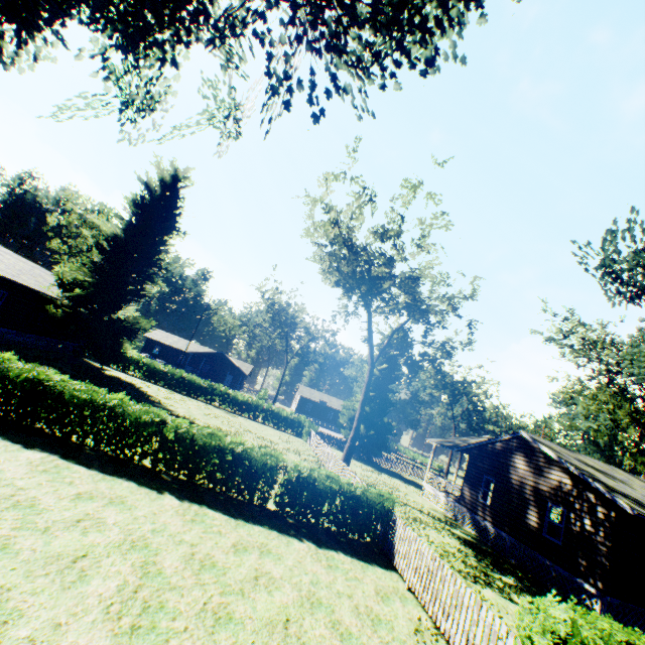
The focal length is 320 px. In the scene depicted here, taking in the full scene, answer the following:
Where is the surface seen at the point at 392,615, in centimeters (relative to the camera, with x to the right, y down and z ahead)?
(169, 708, 780)

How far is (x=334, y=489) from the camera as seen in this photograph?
37.5 feet

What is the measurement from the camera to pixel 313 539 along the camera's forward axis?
10391 millimetres

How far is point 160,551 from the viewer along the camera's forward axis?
22.5ft

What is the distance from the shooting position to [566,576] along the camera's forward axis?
14320mm

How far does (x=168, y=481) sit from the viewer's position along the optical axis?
1064 cm

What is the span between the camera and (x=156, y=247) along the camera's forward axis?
97.5 ft

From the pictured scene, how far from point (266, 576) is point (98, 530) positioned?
3.79m

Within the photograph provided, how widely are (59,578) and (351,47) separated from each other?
41.4ft

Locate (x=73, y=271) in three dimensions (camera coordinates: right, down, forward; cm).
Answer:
(-2035, -415, 2631)

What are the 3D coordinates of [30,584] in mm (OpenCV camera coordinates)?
(-4460, 3998, 4930)

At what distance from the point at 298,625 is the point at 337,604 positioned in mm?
1525

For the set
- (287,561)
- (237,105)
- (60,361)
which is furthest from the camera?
(60,361)

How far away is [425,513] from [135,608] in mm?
19935

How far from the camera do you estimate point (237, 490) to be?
11.0 metres

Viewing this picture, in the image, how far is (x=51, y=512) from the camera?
22.3 feet

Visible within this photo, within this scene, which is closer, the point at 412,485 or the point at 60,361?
the point at 60,361

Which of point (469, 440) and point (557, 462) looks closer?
point (557, 462)

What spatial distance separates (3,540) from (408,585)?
9.70 metres

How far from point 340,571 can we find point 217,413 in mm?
23089

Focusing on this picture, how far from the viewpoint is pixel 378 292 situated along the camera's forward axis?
90.4ft

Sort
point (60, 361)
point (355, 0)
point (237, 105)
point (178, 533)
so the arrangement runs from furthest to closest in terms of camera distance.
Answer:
point (60, 361), point (237, 105), point (178, 533), point (355, 0)

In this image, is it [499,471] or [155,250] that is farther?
[155,250]
